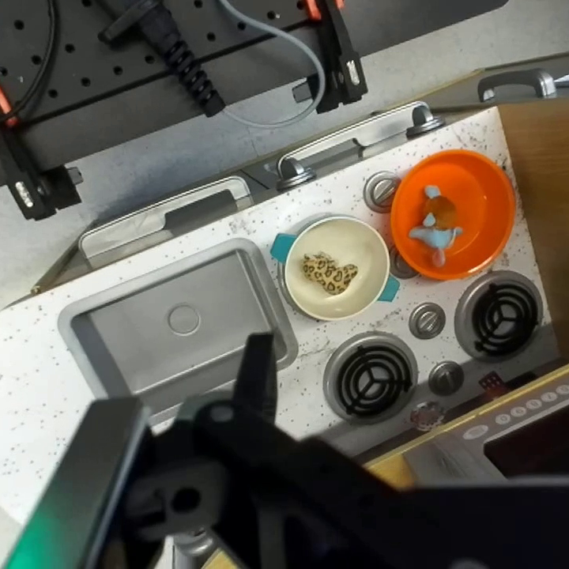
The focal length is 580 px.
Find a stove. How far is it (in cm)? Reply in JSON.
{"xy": [371, 370], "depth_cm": 81.0}
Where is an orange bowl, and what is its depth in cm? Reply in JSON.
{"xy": [462, 172], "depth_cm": 72.7}
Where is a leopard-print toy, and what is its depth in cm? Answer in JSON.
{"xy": [322, 271], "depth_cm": 71.4}
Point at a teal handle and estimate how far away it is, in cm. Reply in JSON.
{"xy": [284, 239], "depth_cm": 70.8}
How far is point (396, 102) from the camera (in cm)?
129.1
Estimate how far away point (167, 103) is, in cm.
47.7
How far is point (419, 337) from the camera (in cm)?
81.8
